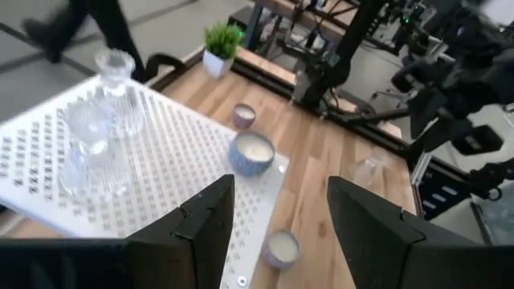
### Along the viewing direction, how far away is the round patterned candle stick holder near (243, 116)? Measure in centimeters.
64.6 cm from the camera.

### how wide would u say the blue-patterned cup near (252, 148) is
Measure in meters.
Probably around 0.058 m.

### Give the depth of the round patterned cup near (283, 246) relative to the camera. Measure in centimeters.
Maybe 44.4 cm.

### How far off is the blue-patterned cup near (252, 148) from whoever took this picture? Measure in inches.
Maybe 13.7 in.

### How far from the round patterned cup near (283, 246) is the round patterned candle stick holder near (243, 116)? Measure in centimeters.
I get 32.8 cm.

